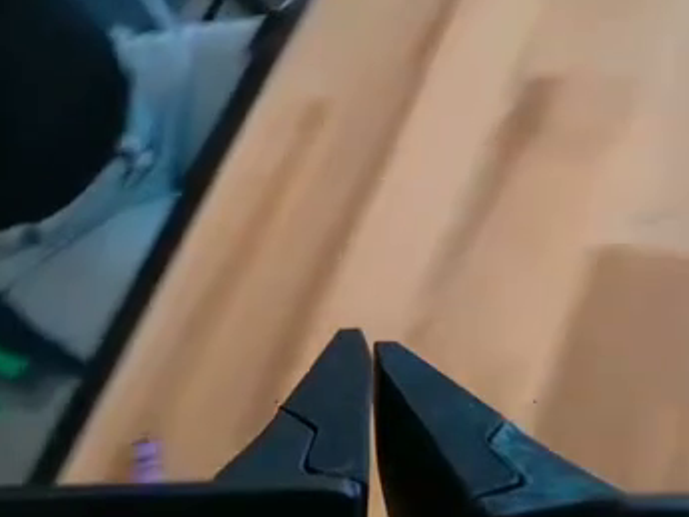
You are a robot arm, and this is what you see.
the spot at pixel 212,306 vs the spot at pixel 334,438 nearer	the spot at pixel 334,438
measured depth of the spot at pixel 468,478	0.063 meters
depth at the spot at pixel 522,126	0.240 meters
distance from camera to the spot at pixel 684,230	0.193 meters
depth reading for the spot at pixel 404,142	0.266 meters
